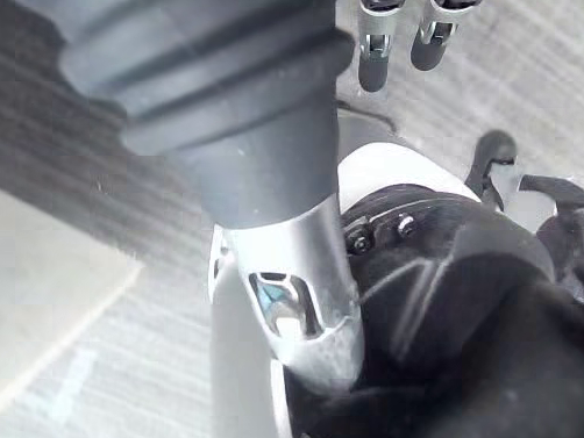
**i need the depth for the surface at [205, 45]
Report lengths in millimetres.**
about 51mm

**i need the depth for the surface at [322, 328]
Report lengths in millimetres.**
about 79mm

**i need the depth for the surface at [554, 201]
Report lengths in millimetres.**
about 434mm

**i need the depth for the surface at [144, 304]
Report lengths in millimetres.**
about 665mm

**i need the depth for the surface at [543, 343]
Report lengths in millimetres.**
about 66mm

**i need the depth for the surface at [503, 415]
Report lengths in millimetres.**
about 65mm

